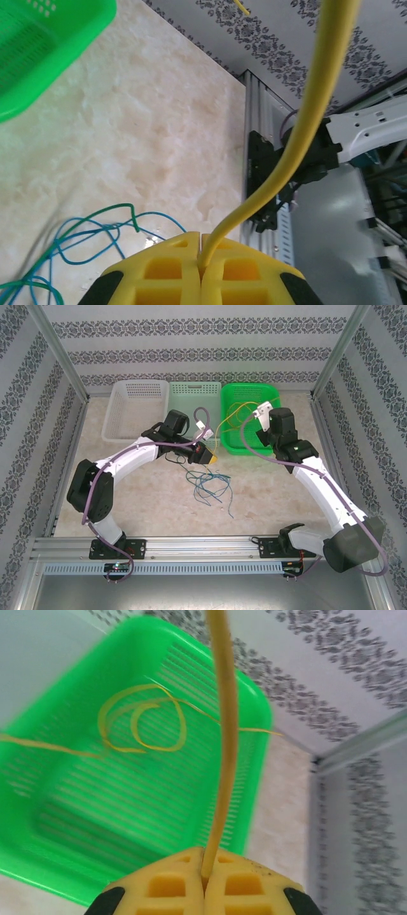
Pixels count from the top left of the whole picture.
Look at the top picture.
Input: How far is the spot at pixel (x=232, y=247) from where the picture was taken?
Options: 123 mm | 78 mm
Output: 78 mm
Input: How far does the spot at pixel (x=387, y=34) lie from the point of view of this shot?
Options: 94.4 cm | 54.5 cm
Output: 54.5 cm
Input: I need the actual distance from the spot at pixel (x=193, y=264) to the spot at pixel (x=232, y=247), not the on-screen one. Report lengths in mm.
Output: 16 mm
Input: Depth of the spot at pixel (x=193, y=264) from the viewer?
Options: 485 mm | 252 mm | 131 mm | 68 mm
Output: 68 mm
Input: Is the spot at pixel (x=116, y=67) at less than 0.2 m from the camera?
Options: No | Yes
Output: No
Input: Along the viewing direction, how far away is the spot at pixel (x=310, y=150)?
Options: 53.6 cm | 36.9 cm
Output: 36.9 cm
